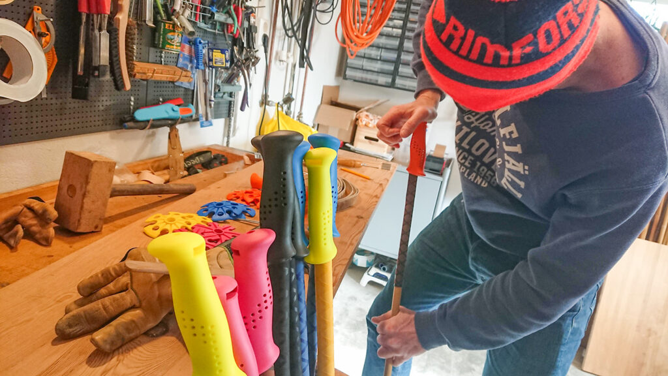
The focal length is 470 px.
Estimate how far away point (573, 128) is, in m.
0.642
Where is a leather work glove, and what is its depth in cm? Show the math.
Position in the image: (122, 301)
Opposite edges: (58, 334), (224, 250)
Size in pixels = sqrt((224 - 58)**2 + (334 - 250)**2) = 186 px
Actual size ~ 24.5 cm
Depth = focal length * actual size / size in pixels = 470 * 24.5 / 186 = 61.9 cm
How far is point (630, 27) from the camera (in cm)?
56.1
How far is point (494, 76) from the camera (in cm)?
48.3
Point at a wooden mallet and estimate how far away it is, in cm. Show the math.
Position in the image: (95, 191)
Opposite edges: (57, 195), (193, 185)
Size in pixels = sqrt((193 - 57)**2 + (195 - 185)**2) = 136 px
Actual size ~ 24.9 cm
Depth = focal length * actual size / size in pixels = 470 * 24.9 / 136 = 86.1 cm
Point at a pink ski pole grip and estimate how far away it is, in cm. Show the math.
Position in the image: (256, 293)
Opposite edges: (249, 232), (263, 371)
Size in pixels = sqrt((263 - 249)**2 + (371 - 232)**2) = 140 px
Actual size ~ 15.1 cm
Depth = focal length * actual size / size in pixels = 470 * 15.1 / 140 = 50.7 cm
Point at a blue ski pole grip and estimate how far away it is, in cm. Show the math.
Position in the image: (301, 187)
Opposite edges: (302, 141), (302, 256)
Size in pixels = 256 - 141 = 115 px
Actual size ~ 14.8 cm
Depth = focal length * actual size / size in pixels = 470 * 14.8 / 115 = 60.5 cm
